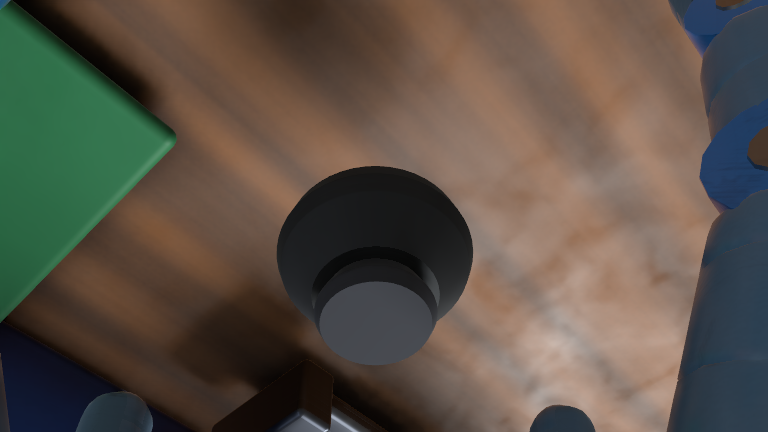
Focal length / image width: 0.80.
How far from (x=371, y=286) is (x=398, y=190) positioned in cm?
2.9

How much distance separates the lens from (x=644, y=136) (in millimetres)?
232

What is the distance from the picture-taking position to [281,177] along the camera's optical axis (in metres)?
0.239

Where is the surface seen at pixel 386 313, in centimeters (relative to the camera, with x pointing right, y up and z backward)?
(0.1, -2.6, -16.2)

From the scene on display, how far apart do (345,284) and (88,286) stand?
0.527 ft

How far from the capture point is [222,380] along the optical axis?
0.983 ft

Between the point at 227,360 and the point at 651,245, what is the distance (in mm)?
198

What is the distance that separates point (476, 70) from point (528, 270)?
0.094 m

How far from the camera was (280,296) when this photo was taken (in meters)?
0.271

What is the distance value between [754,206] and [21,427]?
278 millimetres

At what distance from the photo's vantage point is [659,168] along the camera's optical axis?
0.240 meters

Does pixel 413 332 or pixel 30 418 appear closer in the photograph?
pixel 413 332

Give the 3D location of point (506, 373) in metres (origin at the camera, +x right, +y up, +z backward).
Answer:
(0.060, -0.077, -0.301)

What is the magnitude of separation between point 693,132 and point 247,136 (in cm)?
16.7

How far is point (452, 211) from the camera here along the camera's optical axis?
6.95 inches

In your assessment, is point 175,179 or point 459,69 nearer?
point 459,69

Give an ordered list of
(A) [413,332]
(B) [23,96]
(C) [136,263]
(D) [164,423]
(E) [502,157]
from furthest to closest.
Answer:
(D) [164,423] > (C) [136,263] > (E) [502,157] > (B) [23,96] > (A) [413,332]

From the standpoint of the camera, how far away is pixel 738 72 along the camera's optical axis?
75 millimetres

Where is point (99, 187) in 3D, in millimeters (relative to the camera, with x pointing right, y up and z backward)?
(-101, 10, -219)

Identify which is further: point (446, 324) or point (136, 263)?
point (446, 324)

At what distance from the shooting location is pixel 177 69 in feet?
0.703

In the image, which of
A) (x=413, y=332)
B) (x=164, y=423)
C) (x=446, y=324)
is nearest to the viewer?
(x=413, y=332)

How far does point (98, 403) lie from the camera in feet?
0.530
